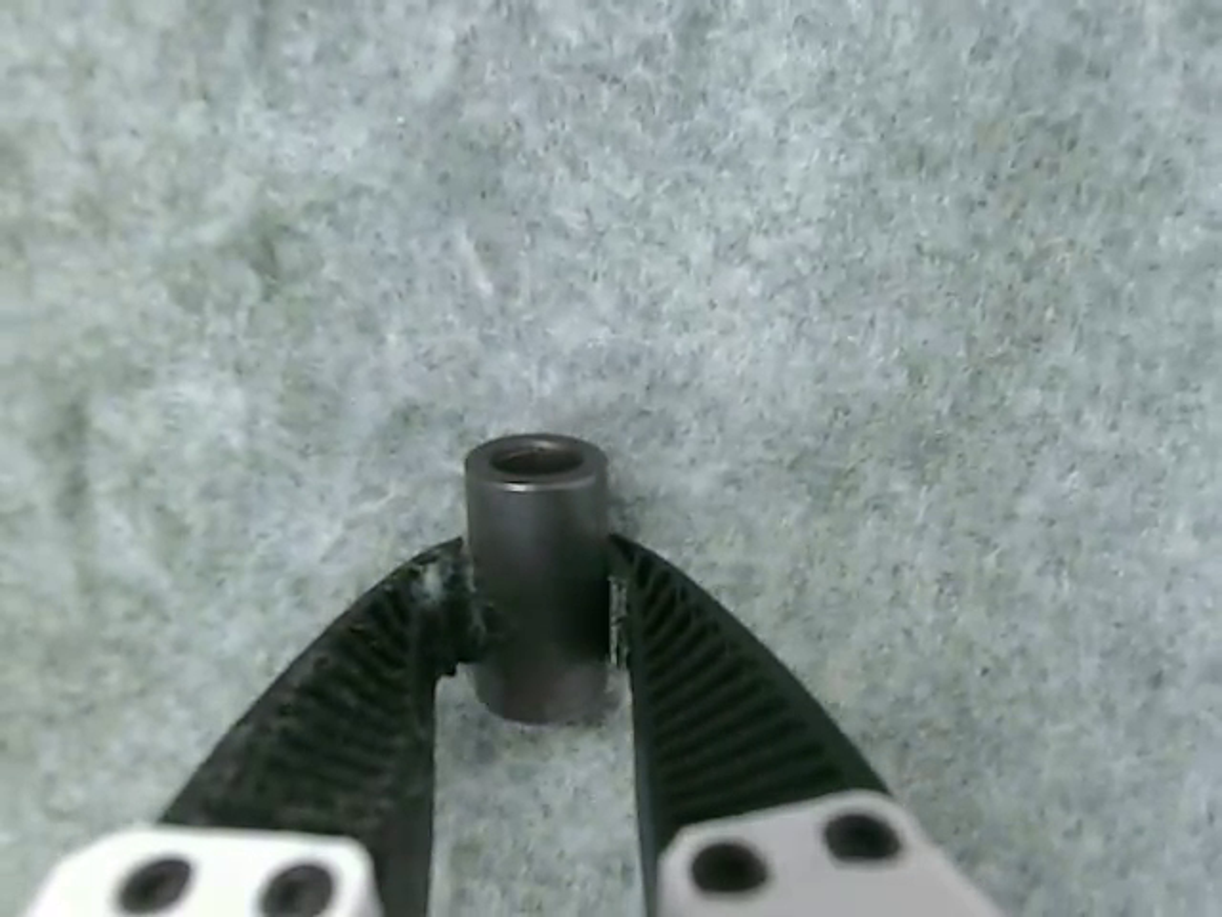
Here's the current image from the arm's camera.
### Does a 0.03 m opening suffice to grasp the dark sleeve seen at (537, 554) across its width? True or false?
true

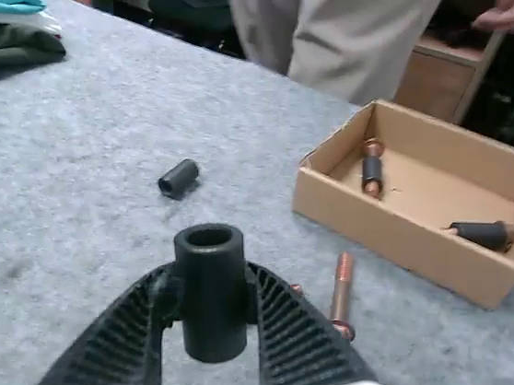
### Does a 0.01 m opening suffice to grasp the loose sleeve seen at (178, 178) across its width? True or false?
false

